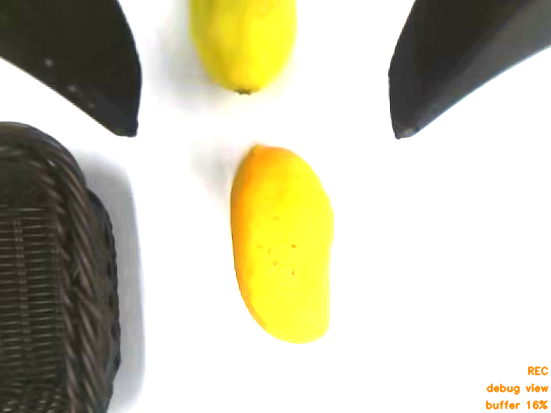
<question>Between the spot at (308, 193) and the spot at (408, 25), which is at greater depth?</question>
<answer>spot at (308, 193)</answer>
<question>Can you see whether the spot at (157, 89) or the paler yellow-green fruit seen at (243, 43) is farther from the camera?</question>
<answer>spot at (157, 89)</answer>
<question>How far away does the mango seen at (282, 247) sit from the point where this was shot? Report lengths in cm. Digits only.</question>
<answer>22.4</answer>
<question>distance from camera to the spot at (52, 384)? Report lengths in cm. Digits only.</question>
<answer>25.5</answer>
